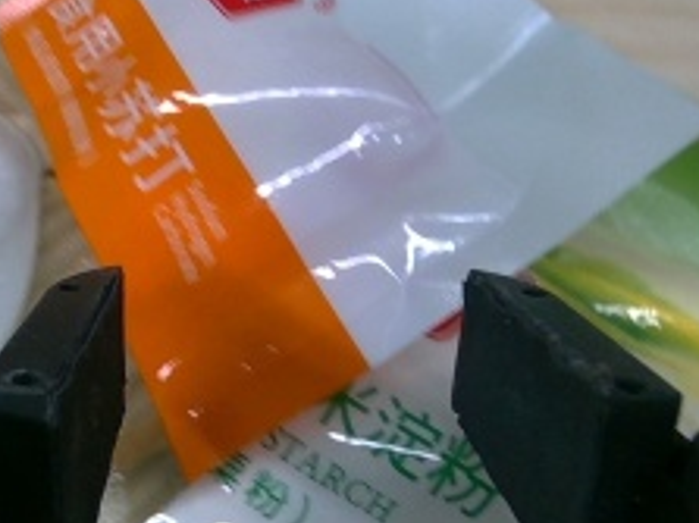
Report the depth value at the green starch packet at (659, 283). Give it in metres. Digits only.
0.13
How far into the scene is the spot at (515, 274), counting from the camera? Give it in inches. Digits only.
5
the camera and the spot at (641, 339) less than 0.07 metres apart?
no
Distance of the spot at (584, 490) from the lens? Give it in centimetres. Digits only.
7
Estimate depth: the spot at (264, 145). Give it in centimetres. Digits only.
14
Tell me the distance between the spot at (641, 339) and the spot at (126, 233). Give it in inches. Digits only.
4
